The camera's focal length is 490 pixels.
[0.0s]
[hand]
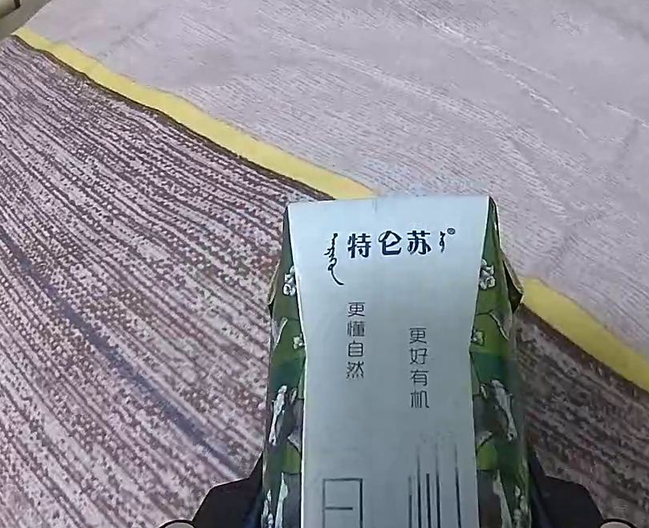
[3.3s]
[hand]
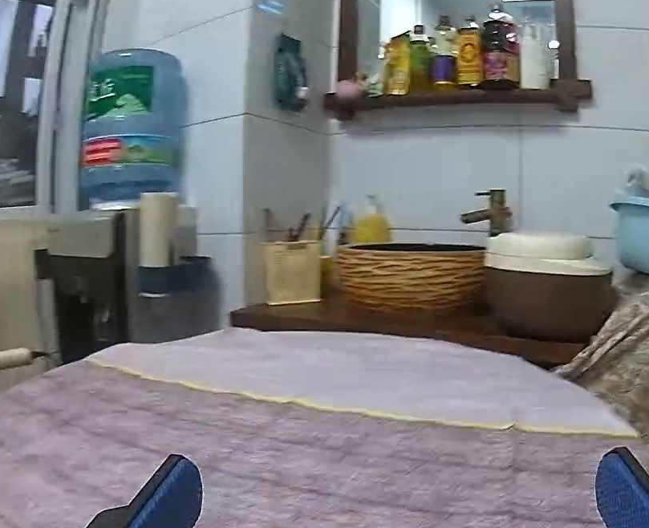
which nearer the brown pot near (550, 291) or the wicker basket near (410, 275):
the brown pot
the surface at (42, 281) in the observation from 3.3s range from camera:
117.1 centimetres
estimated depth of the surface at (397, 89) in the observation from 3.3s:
127.5 centimetres
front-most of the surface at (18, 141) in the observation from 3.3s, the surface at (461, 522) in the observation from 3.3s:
the surface at (461, 522) in the observation from 3.3s
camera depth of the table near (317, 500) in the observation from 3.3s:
34.3 centimetres
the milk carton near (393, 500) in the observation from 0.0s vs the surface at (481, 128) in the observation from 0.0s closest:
the milk carton near (393, 500) in the observation from 0.0s
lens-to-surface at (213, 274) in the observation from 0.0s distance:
15.4 centimetres
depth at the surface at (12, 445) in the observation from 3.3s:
41.0 centimetres
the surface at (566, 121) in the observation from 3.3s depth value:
113.7 centimetres
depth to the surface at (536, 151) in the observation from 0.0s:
17.0 centimetres
